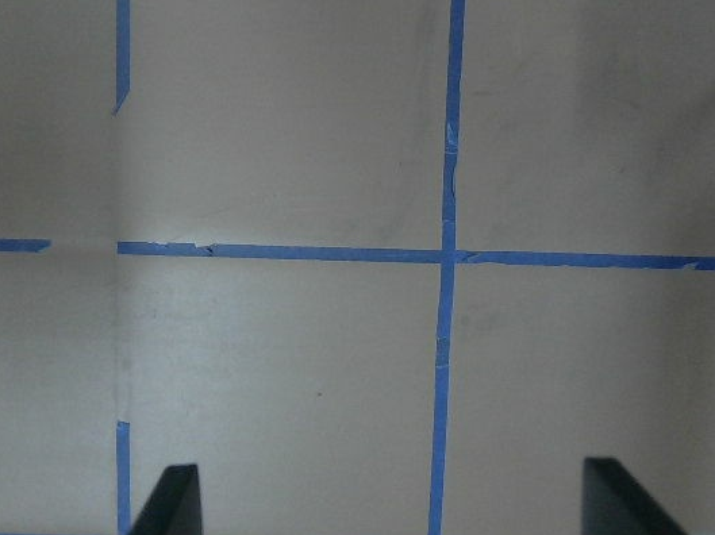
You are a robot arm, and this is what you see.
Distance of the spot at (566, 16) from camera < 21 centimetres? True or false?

False

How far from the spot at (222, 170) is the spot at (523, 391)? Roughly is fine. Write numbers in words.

Twenty-eight centimetres

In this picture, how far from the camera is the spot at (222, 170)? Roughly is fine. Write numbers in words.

Forty-six centimetres

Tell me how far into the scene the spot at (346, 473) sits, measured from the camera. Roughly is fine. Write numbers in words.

Forty-nine centimetres

